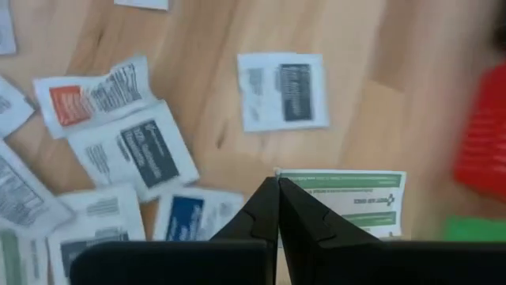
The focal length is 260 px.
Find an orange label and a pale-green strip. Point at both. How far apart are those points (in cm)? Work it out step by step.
Orange label: pixel (73, 113), depth ≈ 14.1 cm
Pale-green strip: pixel (308, 180), depth ≈ 17.0 cm
Difference in the image plane ≈ 14.2 cm
Depth difference = 17.0 - 14.1 = 2.9 cm
Straight-line distance = √(difference in the image plane² + depth difference²) = √(14.2² + 2.9²) = 14.5 cm
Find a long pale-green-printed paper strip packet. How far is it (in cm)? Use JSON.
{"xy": [362, 193], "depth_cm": 17.8}
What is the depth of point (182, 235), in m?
0.154
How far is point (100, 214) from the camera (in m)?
0.143
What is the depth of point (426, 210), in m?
0.189
